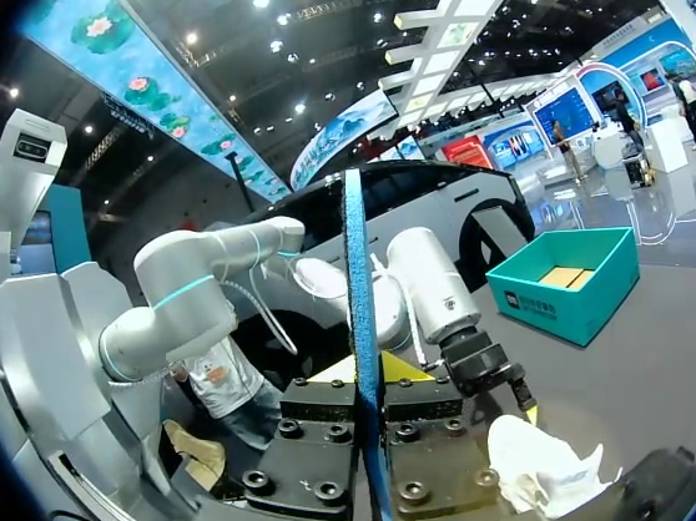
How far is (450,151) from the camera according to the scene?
5.868m

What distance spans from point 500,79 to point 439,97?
2249mm

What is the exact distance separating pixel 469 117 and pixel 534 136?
6.689 feet

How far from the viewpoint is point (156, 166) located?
16.534 ft

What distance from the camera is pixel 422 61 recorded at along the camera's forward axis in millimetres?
4982

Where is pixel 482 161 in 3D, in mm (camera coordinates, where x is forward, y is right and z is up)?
(5842, 3406, 2576)

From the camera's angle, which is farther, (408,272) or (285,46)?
(285,46)

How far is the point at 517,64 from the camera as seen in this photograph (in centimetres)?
506.9

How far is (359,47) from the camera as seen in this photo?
14.423 ft

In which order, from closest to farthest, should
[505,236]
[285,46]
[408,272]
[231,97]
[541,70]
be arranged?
[408,272] < [505,236] < [285,46] < [231,97] < [541,70]

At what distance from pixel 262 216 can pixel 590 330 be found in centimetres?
289.6

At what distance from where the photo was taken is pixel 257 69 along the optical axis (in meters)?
4.122

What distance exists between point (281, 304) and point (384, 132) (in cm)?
542.3

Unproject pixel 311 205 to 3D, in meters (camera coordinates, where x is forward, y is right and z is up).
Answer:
(2.798, -0.402, 0.597)

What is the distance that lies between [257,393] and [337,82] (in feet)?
20.738

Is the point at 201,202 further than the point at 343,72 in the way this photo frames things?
Yes

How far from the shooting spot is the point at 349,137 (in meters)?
5.897

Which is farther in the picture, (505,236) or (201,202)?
(201,202)

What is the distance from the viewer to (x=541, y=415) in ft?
0.987

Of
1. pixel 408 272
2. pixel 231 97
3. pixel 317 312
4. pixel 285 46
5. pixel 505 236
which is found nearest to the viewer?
pixel 408 272

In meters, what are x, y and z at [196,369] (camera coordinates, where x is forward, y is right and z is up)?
(1.108, -0.784, -0.550)

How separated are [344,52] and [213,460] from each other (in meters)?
6.705

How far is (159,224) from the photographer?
5.586 metres
